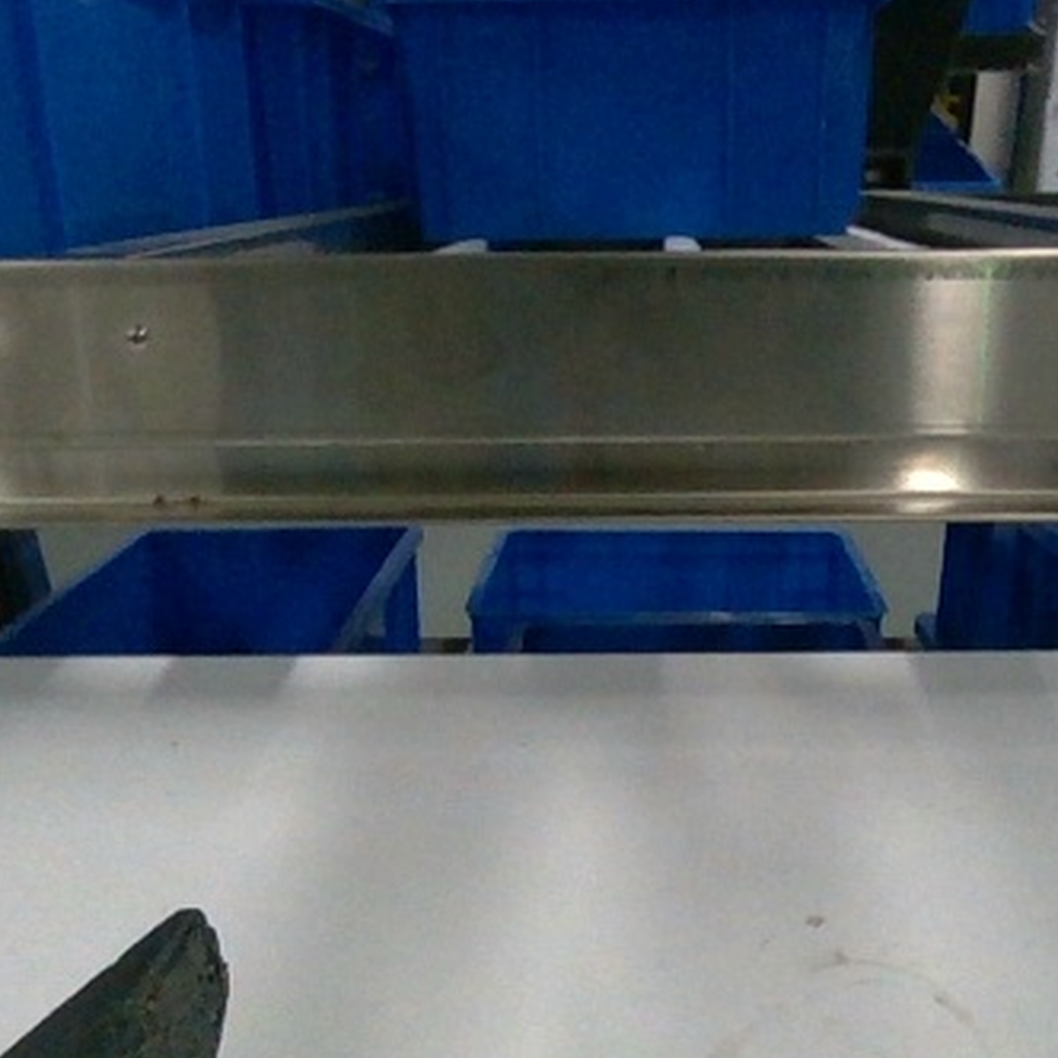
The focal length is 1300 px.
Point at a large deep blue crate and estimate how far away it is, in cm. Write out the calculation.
Location: (584, 109)
Edges: (409, 109), (865, 109)
Span in the image = 865 - 409 = 456 px
Real span ≈ 31.9 cm
Distance = focal length * real span / span in the image = 1300 * 31.9 / 456 = 90.9 cm
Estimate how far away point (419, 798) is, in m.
0.476
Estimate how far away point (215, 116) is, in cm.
77.6
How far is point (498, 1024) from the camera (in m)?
0.377
